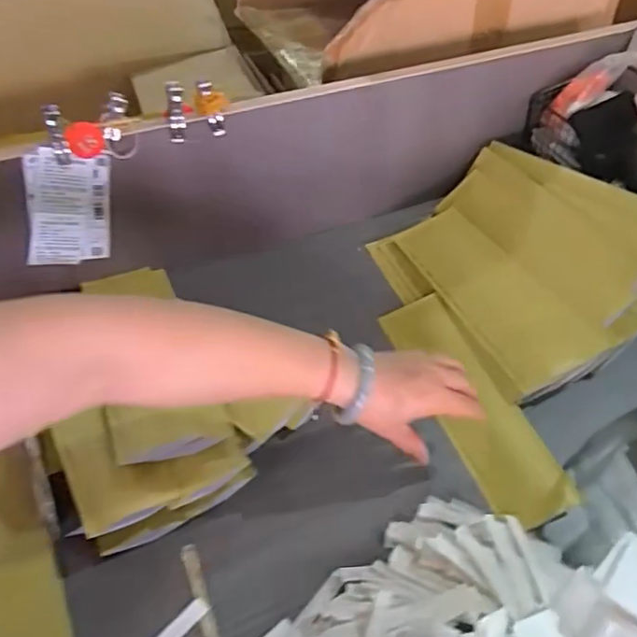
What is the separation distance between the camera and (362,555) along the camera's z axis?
514 mm

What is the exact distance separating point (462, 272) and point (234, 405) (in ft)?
1.039

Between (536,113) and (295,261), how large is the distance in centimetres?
39.5

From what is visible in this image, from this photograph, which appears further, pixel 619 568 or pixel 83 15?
pixel 83 15

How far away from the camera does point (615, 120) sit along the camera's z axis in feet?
2.328

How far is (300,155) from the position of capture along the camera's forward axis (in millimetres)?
686

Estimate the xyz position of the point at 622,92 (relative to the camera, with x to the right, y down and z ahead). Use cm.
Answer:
(39.1, -29.0, 71.8)

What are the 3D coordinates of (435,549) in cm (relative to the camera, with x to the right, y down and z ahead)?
(10.1, 19.8, 49.0)

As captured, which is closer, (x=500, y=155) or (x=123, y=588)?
(x=123, y=588)

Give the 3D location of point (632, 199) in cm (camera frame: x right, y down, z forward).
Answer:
(36.1, -13.7, 64.3)

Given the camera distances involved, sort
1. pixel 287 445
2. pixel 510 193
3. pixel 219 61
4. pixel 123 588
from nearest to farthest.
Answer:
1. pixel 123 588
2. pixel 287 445
3. pixel 510 193
4. pixel 219 61

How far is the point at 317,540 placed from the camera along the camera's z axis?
526mm

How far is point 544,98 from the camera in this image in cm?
76.4

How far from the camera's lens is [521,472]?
55.3 cm

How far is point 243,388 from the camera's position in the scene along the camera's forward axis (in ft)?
1.429

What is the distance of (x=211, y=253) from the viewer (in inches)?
28.93

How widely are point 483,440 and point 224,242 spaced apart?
39.3 cm

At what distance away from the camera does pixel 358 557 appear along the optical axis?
513mm

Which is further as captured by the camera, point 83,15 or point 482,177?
point 83,15

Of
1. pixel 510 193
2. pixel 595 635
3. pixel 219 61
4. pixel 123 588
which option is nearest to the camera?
pixel 595 635

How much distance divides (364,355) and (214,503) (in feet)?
0.643

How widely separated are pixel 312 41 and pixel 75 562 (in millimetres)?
776

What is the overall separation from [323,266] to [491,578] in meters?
0.426
